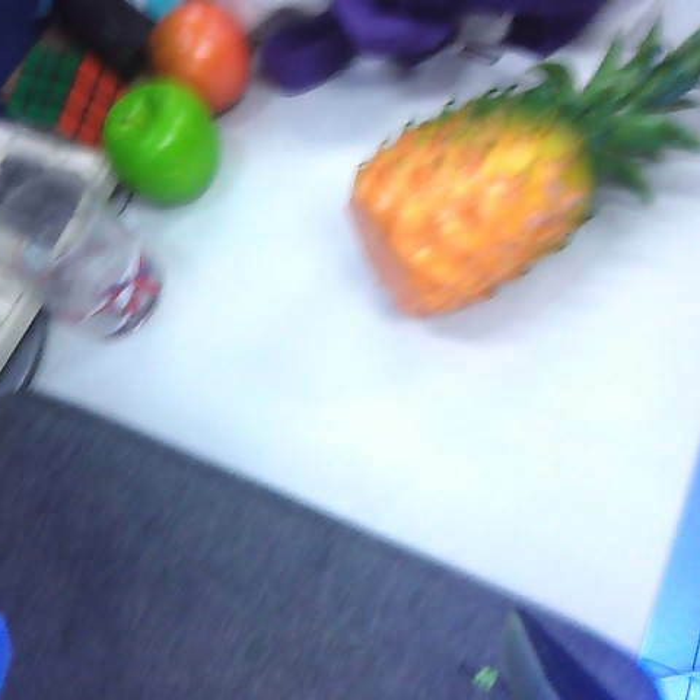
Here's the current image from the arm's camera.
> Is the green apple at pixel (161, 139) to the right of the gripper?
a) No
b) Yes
a) No
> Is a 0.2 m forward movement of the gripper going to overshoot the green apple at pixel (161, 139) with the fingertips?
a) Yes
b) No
b) No
